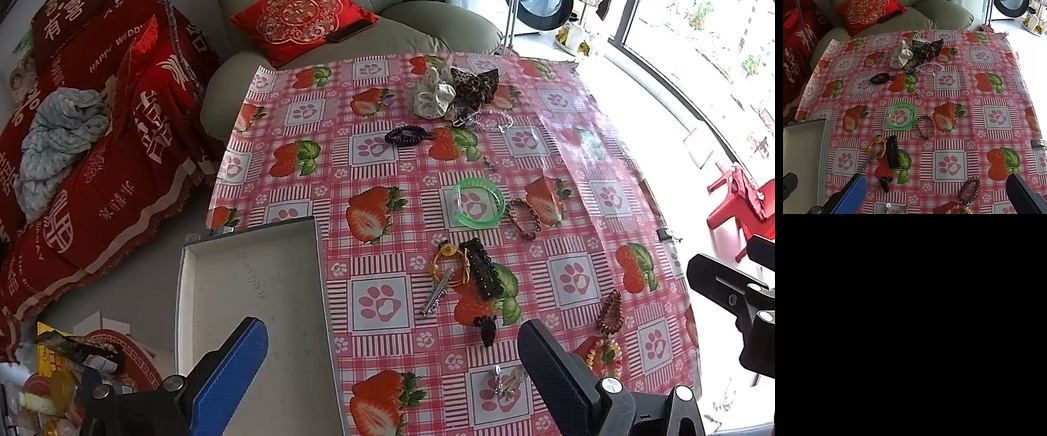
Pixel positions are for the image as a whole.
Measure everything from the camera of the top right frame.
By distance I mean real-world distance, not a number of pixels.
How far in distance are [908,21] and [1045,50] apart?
5.275 ft

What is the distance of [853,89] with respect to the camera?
1.661ft

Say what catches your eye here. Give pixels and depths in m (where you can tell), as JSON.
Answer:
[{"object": "green bangle", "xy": [902, 116]}, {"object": "brown bead bracelet", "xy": [970, 189]}, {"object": "black hair clip", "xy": [892, 151], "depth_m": 0.365}, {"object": "metal clip", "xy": [1044, 144], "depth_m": 0.318}, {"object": "braided bracelet", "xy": [926, 126]}]

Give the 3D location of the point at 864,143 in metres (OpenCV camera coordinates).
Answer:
(-0.128, 0.089, 0.392)

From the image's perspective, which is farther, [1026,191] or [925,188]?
[925,188]

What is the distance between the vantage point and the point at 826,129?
1.320ft

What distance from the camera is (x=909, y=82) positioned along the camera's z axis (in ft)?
1.58

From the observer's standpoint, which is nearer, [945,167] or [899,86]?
[945,167]

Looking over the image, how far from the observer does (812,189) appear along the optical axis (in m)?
0.33

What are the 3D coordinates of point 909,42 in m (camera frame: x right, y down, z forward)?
(-0.025, -0.219, 0.533)

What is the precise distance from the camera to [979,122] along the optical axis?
1.247 feet

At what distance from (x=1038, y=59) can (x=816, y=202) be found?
1963 mm

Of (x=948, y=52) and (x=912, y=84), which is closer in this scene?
(x=912, y=84)

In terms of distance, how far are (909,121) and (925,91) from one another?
0.10 metres

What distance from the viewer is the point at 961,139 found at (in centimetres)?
36.3

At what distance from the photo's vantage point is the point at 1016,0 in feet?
4.41

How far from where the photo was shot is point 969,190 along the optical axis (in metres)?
0.29

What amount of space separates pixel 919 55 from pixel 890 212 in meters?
0.45
